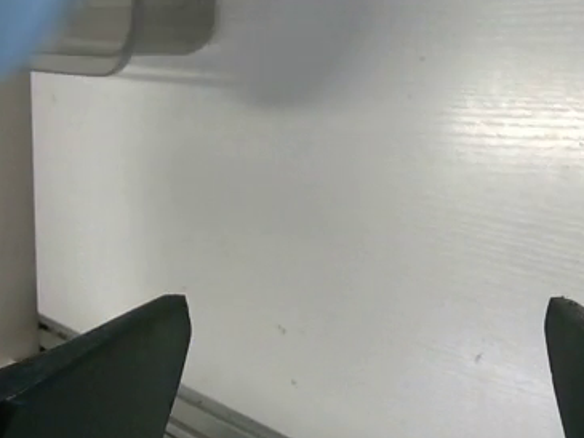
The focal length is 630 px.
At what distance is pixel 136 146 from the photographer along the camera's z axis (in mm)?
580

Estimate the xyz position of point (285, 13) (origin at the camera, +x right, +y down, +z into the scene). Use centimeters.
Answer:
(-0.4, -14.1, 43.8)

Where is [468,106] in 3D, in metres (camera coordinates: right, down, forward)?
(0.099, -0.064, 0.344)

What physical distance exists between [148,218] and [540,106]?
1.218ft

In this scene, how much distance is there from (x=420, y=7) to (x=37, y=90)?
477mm

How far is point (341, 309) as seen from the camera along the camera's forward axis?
0.425 m

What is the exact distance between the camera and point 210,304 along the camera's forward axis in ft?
1.724

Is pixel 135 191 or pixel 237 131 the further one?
pixel 135 191

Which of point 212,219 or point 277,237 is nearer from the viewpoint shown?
point 277,237

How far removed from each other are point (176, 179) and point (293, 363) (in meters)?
0.185

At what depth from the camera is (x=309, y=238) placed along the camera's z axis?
0.440 meters

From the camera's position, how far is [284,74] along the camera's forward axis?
444mm

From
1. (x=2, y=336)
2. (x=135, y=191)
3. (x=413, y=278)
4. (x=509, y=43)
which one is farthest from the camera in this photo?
(x=2, y=336)

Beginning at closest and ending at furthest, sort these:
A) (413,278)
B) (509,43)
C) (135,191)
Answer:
(509,43)
(413,278)
(135,191)

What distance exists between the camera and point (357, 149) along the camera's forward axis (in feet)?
1.322

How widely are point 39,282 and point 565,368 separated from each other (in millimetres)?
703

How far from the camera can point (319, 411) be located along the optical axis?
450 mm

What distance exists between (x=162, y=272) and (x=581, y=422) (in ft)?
1.595

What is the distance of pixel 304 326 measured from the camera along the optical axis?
452 millimetres

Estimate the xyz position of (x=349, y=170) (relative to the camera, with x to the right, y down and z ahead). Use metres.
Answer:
(0.038, -0.032, 0.409)

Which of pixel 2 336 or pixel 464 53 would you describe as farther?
pixel 2 336

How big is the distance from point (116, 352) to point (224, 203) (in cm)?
38.8

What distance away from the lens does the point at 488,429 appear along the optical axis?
352 mm
